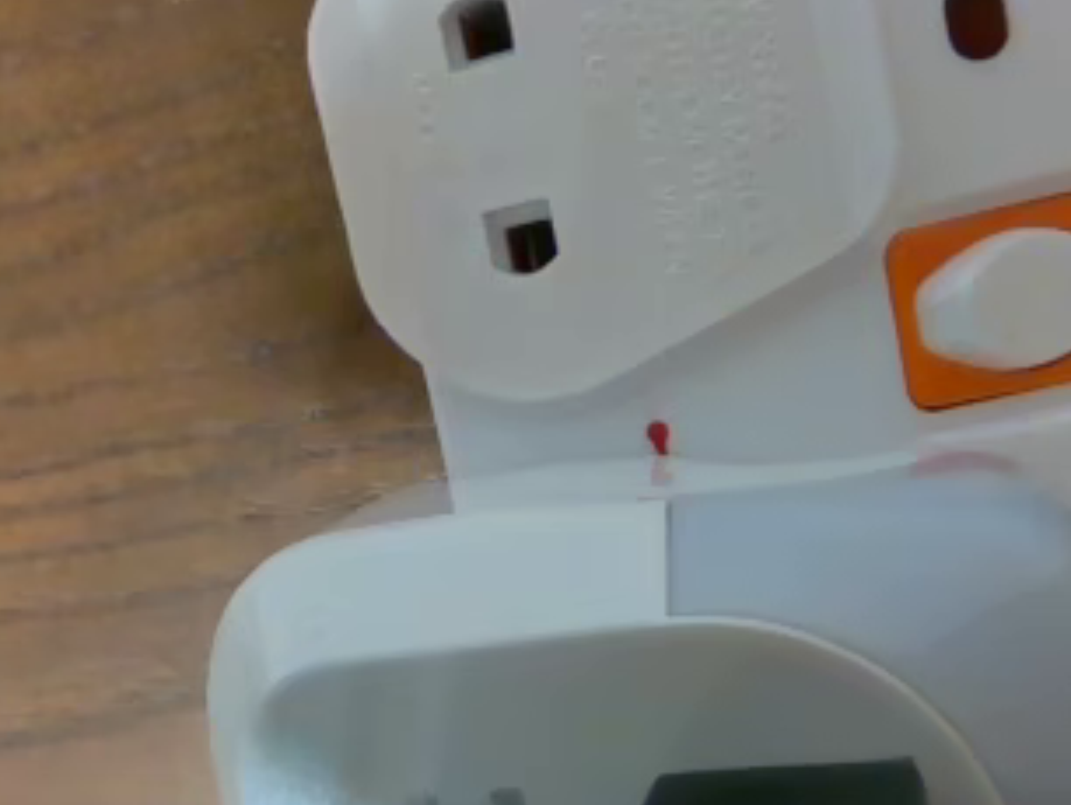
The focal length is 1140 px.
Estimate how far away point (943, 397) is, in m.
0.097
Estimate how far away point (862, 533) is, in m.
0.075
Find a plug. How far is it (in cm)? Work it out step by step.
Position in the image: (603, 75)
Edges: (333, 162), (879, 53)
Size in pixels = √((879 − 333)² + (162 − 53)²) = 557 px
Real size ≈ 4.8 cm
Distance from the camera = focal length × real size / size in pixels = 1140 × 4.8 / 557 = 9.8 cm
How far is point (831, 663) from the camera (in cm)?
7.1
